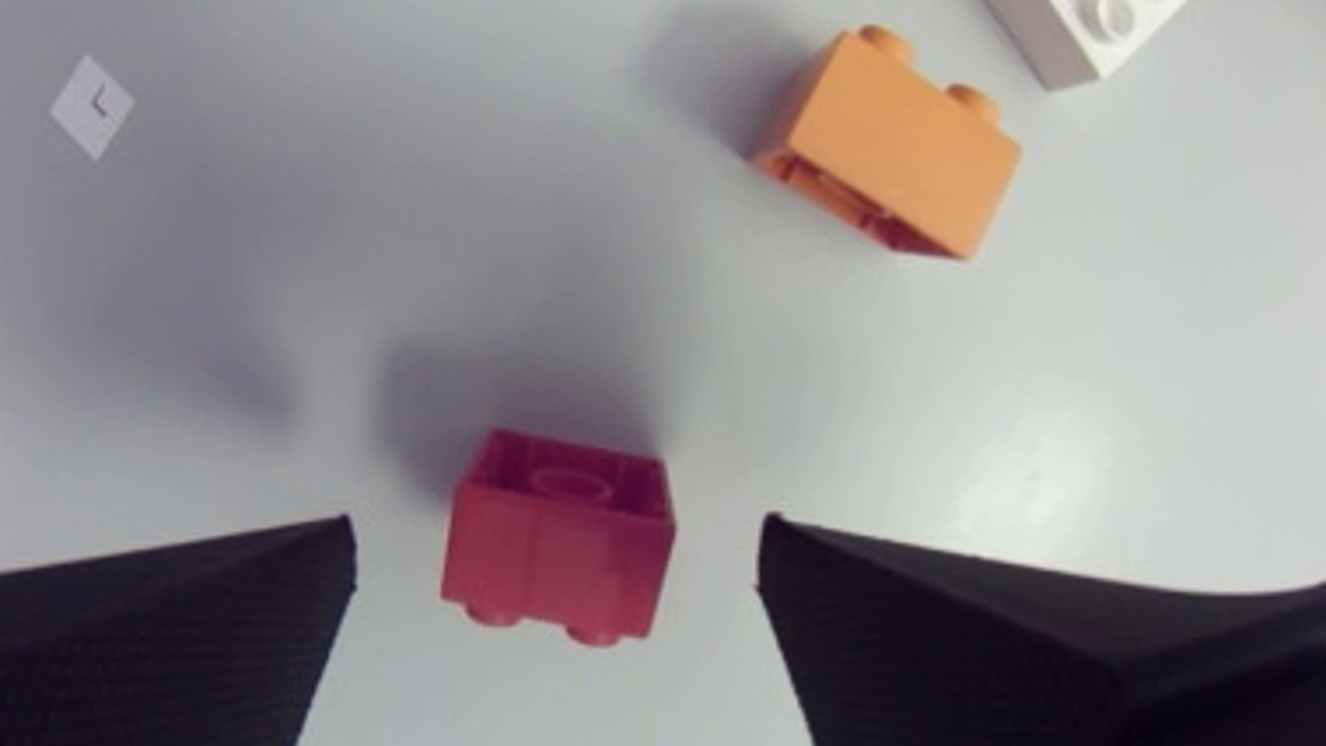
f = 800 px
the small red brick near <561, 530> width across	0.031 metres
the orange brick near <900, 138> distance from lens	0.099 metres
